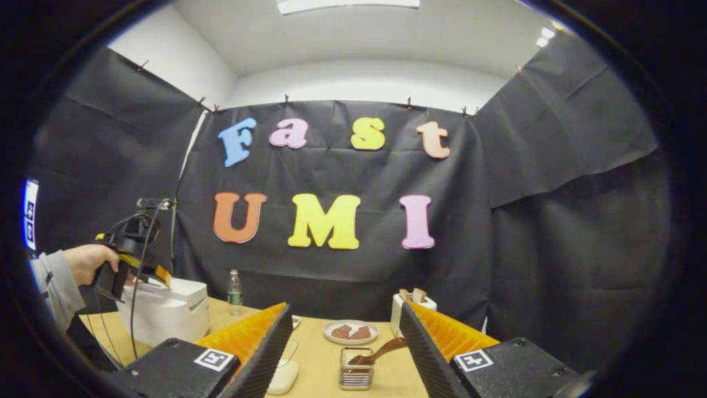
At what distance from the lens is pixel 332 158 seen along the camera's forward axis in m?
1.21

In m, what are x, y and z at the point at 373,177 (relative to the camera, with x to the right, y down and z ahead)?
(0.111, -0.133, 1.180)

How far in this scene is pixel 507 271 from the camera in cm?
80.9

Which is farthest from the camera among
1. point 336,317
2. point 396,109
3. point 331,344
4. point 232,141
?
point 396,109

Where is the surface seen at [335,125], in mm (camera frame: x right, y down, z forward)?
(-110, -526, 1295)

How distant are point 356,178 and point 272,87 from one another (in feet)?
5.98

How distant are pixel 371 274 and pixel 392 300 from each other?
0.18 meters

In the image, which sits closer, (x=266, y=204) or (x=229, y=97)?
(x=266, y=204)

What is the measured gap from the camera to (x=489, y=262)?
937 millimetres

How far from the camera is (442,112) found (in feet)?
4.53

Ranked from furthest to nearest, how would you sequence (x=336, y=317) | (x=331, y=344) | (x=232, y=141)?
1. (x=232, y=141)
2. (x=336, y=317)
3. (x=331, y=344)

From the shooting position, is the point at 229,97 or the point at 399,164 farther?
the point at 229,97

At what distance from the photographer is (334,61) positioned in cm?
220.6

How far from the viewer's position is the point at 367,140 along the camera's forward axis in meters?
1.26

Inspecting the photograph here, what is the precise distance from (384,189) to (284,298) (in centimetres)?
82.3

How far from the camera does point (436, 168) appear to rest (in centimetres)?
118.5

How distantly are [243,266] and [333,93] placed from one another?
6.115 feet

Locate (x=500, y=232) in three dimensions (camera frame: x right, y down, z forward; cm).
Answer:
(76.9, 17.3, 92.8)

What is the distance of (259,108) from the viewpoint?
1.35m

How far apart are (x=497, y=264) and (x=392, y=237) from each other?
59.3cm

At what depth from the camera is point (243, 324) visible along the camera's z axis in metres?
0.10

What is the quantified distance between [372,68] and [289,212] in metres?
2.14

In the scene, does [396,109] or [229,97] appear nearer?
[396,109]
